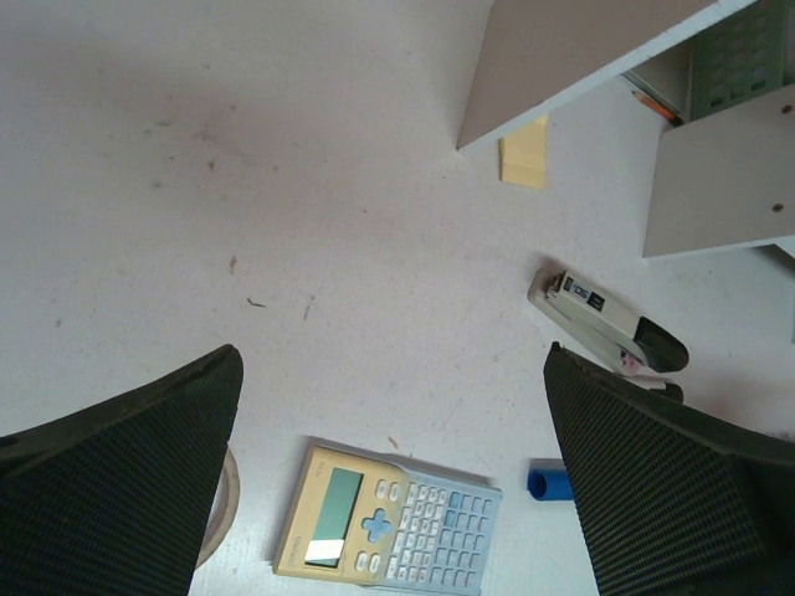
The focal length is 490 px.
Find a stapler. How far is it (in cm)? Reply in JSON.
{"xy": [622, 338], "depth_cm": 41.3}
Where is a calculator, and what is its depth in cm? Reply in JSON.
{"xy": [377, 522], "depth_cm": 32.1}
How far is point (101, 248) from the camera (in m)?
0.270
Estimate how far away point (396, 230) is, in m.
0.363
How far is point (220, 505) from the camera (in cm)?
28.7
